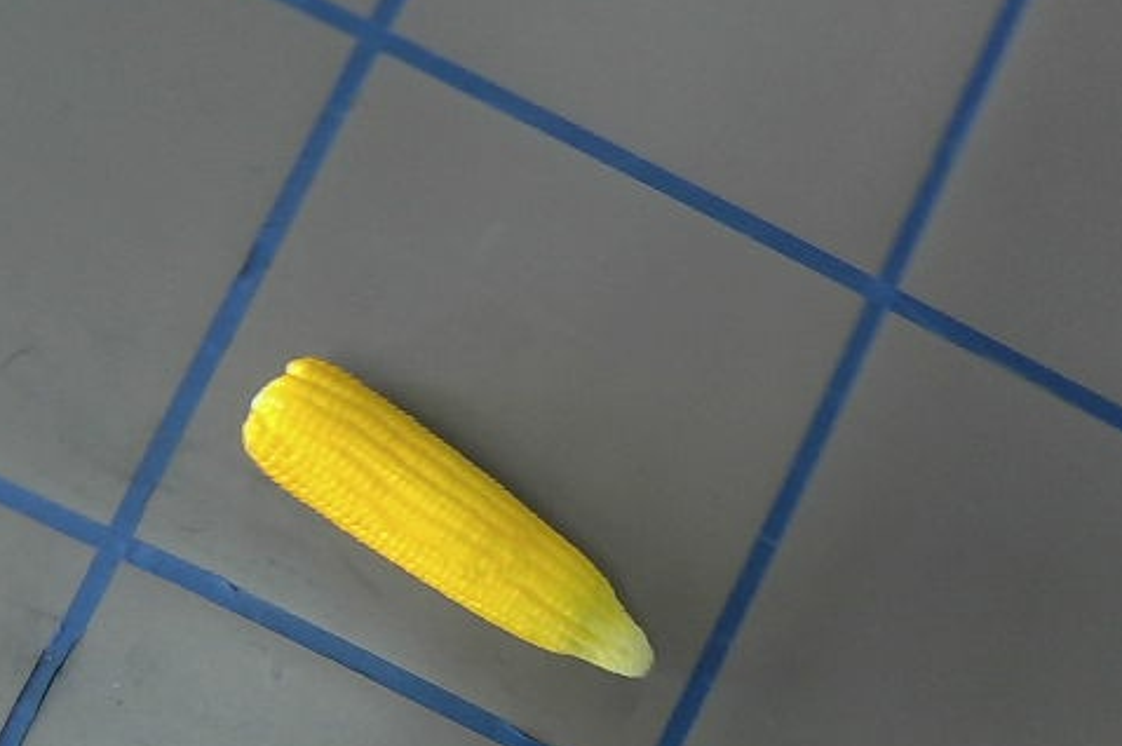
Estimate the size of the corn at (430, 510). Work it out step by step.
True size: about 18.5 cm
Opposite edges: (259, 391), (651, 663)
Size in pixels = sqrt((651 - 259)^2 + (663 - 391)^2) = 477 px
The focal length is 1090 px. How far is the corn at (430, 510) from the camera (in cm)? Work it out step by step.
Distance from the camera = focal length * true size / size in pixels = 1090 * 18.5 / 477 = 42.3 cm
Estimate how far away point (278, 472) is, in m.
0.416
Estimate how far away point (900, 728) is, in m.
0.462
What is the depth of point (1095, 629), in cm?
46.8
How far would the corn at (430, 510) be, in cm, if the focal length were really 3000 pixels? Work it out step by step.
Distance from the camera = focal length * true size / size in pixels = 3000 * 18.5 / 477 = 116.4 cm
